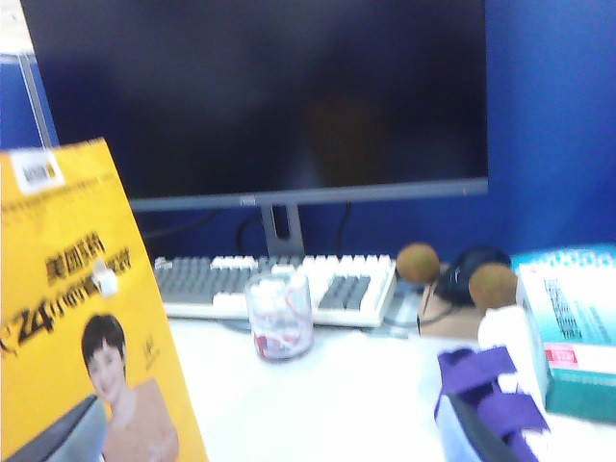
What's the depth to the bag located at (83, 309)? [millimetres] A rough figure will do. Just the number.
222

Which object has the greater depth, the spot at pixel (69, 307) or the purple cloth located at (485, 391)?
purple cloth located at (485, 391)

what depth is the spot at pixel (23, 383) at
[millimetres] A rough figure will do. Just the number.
179

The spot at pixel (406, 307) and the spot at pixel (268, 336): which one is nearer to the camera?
spot at pixel (268, 336)

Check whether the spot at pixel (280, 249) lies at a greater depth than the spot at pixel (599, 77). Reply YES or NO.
YES.

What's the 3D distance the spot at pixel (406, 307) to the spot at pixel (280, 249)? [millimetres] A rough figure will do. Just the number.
230

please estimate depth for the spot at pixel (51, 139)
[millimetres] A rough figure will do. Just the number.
870

